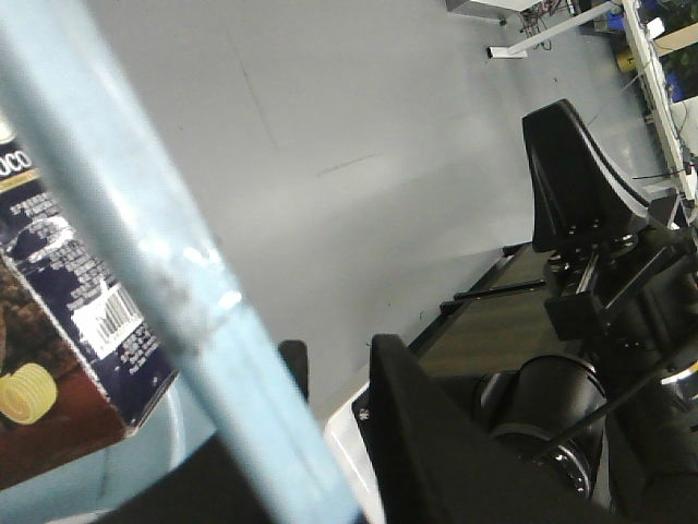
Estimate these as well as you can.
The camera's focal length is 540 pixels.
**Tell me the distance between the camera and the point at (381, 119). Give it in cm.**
roughly 177.5 cm

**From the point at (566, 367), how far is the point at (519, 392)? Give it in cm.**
roughly 6.5 cm

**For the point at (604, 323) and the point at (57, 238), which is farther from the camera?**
the point at (604, 323)

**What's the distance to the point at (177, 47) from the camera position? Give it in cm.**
roughly 132.1 cm

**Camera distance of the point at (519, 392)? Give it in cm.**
roughly 33.5 cm

